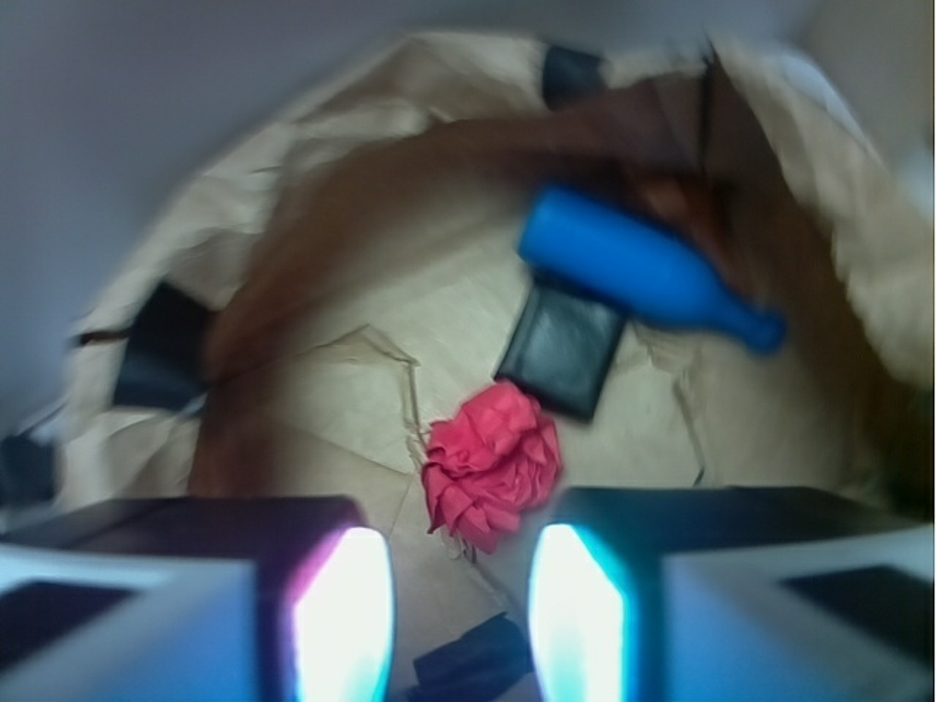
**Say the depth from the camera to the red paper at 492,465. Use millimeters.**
178 mm

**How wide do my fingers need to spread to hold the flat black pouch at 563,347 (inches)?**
1.5 in

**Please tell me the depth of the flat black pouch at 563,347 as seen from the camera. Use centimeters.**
18.7 cm

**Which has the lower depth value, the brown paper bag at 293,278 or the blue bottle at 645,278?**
the blue bottle

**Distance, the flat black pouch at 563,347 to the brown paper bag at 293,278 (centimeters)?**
11.9 cm

